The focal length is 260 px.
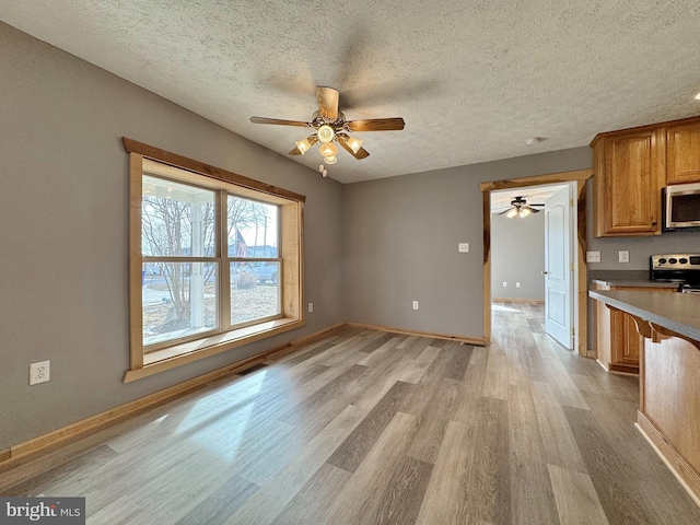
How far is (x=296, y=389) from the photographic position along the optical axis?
89.4 inches

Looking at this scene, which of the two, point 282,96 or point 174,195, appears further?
point 174,195

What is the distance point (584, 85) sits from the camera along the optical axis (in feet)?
6.39

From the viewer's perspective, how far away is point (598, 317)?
2877mm

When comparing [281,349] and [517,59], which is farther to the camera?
[281,349]

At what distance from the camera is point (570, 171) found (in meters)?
3.08

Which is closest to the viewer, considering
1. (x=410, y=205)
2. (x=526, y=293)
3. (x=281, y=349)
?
(x=281, y=349)

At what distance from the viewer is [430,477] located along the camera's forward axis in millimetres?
1356

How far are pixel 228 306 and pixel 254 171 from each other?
5.01 feet

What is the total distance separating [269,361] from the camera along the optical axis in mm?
2934

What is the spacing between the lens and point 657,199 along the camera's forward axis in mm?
2576

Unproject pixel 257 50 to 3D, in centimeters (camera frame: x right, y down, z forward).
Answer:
(-57, -131, 163)

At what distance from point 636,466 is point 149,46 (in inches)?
144

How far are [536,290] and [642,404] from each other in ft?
18.8

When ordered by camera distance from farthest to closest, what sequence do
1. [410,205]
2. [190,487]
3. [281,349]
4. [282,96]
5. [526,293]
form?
[526,293], [410,205], [281,349], [282,96], [190,487]

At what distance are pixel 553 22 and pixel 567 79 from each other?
2.07ft

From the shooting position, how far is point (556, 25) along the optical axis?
1.44 meters

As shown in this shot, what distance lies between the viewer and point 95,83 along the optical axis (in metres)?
1.78

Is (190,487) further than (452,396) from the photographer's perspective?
No

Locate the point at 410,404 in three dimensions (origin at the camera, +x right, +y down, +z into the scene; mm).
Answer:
(472, 1102, 2049)

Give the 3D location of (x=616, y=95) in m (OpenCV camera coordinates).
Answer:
(2.09, -1.31, 2.07)

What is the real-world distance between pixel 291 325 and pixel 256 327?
434 millimetres

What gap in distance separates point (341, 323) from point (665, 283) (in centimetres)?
374
